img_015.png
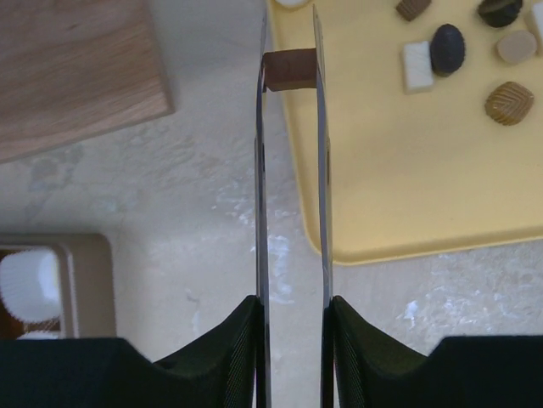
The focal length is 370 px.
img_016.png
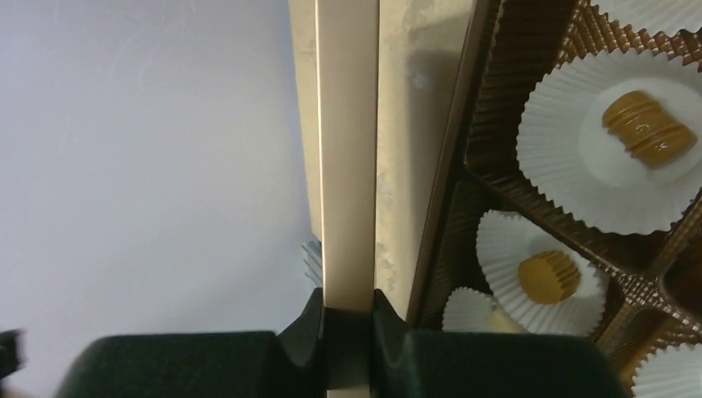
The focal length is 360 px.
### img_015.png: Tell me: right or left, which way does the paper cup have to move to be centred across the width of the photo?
right

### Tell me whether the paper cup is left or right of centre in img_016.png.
right

